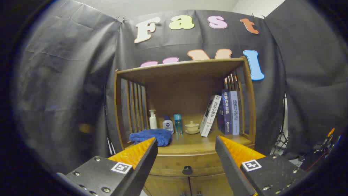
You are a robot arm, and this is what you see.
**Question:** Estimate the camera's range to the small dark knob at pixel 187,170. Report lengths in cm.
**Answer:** approximately 33.5 cm

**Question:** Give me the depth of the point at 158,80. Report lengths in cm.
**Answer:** approximately 66.8 cm

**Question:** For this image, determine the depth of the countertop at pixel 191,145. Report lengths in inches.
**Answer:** approximately 18.0 in

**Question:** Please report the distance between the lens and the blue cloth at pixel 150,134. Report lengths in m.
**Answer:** approximately 0.497 m

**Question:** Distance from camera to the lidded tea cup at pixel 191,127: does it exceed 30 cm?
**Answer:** yes

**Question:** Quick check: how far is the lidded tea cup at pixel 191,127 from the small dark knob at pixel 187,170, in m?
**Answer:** approximately 0.322 m

